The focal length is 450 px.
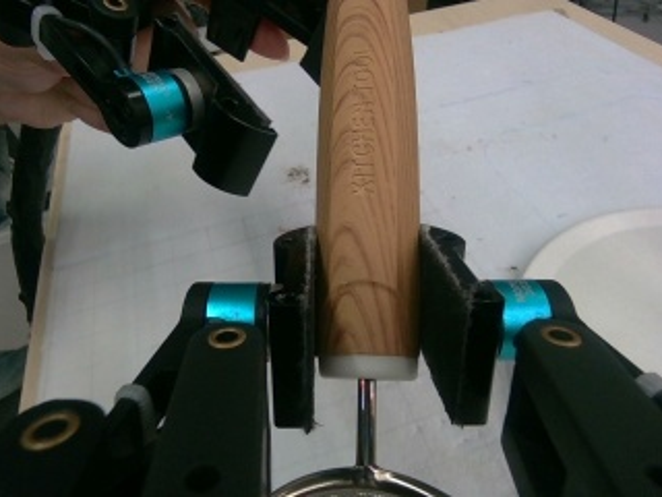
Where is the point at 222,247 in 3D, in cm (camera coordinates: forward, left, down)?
(27.8, 6.8, -0.1)

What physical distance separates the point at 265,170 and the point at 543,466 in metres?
0.290

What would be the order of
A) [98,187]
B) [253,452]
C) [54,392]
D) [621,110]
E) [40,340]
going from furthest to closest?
[621,110] → [98,187] → [40,340] → [54,392] → [253,452]

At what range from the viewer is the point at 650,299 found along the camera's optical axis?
0.731 feet

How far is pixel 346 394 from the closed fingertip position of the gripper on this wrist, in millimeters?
115

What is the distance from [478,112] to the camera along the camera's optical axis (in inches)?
14.32

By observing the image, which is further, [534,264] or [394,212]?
[534,264]

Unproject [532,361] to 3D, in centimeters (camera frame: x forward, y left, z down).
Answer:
(6.4, -2.8, 1.6)

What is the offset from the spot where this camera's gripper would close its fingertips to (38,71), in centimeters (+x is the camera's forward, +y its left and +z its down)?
(7.9, 13.4, -8.4)

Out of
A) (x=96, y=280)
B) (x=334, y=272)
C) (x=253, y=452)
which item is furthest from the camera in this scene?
(x=96, y=280)

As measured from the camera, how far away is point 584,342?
65 millimetres

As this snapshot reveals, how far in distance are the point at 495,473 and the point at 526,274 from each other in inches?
3.96

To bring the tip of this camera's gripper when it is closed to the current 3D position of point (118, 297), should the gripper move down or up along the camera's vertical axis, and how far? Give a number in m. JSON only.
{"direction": "down", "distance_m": 0.022}

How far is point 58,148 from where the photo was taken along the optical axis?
36.8 centimetres

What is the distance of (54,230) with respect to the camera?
0.979 ft

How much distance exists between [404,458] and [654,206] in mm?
224

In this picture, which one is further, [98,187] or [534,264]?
[98,187]

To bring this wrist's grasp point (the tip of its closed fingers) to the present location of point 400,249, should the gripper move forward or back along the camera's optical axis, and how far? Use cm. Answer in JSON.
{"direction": "back", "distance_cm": 2.9}

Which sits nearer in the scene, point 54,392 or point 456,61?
point 54,392

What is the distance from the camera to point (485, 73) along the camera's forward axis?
1.335 ft

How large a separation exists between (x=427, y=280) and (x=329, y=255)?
0.020 meters

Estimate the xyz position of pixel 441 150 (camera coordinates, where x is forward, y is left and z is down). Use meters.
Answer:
(0.333, -0.081, -0.072)

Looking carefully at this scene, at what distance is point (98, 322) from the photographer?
245mm

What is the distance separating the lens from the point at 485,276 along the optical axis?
0.825ft

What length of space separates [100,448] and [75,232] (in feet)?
0.948

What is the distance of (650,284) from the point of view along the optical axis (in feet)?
0.752
